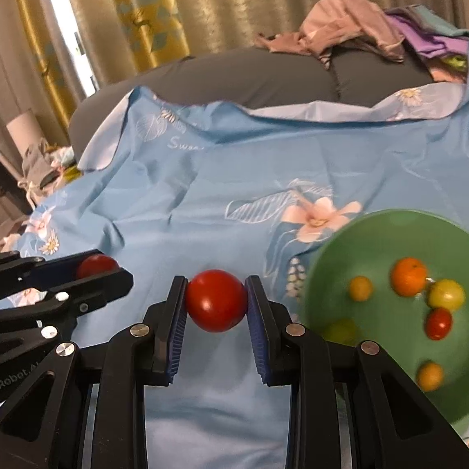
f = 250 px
Prompt: If both were the same real size, which would look bigger in the photo: the red tomato located at [216, 298] or the yellow-green fruit located at [341, 331]?
a. the red tomato b. the yellow-green fruit
Response: a. the red tomato

Prompt: To stop the yellow-green fruit located at [341, 331] from being pushed sideways into the red tomato located at [216, 298], which side of the yellow-green fruit located at [341, 331] should a stopper go on, left or right, as the camera sees it?
a. left b. right
Response: a. left

Prompt: Along the camera's left-right direction, which way would the yellow-green fruit located at [341, 331] have to move to get closer to the red tomato located at [216, 298]: right or left?
a. left b. right
Response: a. left

Prompt: In a camera frame with z pointing forward, is the z-offset from the yellow-green fruit located at [341, 331] to the red tomato located at [216, 298] positive or negative?
a. positive b. negative
Response: b. negative

